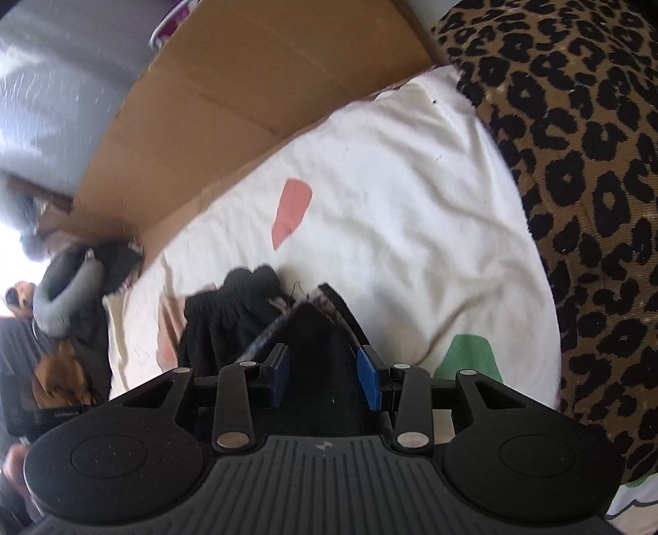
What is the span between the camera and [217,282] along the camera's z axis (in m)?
0.381

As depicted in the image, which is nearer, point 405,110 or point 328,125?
point 405,110

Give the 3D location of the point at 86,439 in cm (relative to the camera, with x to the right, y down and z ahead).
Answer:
(-5.2, 3.5, 4.4)

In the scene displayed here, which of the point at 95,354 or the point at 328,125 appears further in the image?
the point at 95,354

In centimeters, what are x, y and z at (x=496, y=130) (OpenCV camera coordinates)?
(9.2, -8.0, 13.1)

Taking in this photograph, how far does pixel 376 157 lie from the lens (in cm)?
25.7

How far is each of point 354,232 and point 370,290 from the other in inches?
2.20

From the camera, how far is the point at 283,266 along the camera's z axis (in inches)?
12.29

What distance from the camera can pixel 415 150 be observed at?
0.763ft

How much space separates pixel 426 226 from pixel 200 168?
0.396 metres

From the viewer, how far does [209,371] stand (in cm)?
28.8

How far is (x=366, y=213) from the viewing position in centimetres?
25.9

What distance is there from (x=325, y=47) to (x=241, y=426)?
1.059ft

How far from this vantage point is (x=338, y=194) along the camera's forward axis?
28.6cm

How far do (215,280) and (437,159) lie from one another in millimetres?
304

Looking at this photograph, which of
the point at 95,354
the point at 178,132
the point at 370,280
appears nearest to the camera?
the point at 370,280

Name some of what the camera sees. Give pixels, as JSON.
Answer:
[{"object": "leopard-print blanket", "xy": [584, 173]}, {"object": "black garment", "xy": [321, 350]}]

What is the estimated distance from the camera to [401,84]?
0.939 ft
